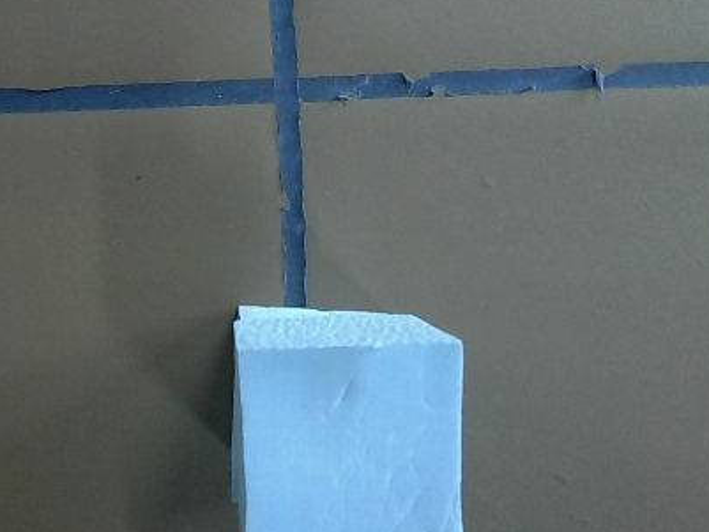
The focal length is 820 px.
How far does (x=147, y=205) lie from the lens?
31.8cm

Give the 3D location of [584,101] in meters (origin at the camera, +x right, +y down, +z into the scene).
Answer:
(0.093, -0.067, 0.340)

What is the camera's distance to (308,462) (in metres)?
0.219

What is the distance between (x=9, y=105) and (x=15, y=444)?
0.133m

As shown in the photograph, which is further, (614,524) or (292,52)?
(614,524)

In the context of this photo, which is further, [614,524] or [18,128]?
[614,524]

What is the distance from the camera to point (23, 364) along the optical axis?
12.42 inches

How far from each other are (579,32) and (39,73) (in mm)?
216

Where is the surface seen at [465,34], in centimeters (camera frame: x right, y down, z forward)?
(4.5, -9.3, 33.1)

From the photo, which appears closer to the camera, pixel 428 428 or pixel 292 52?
pixel 428 428

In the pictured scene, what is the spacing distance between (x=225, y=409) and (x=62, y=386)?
6.5cm

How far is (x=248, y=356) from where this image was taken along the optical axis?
0.215 meters

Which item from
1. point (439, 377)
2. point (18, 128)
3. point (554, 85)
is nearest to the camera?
point (439, 377)

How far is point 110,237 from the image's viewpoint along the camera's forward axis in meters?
0.316

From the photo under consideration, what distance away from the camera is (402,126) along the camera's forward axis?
0.330 meters

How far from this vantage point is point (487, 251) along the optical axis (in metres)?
0.339

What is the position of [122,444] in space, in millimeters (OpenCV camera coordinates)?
(-92, 71, 324)

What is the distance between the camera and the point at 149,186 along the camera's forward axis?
0.317m

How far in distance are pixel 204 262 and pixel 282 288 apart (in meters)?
0.033

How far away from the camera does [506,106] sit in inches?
13.22

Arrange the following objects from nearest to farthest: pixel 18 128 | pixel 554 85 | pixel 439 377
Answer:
pixel 439 377
pixel 18 128
pixel 554 85

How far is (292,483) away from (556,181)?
181mm

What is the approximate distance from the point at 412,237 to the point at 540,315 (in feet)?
0.201
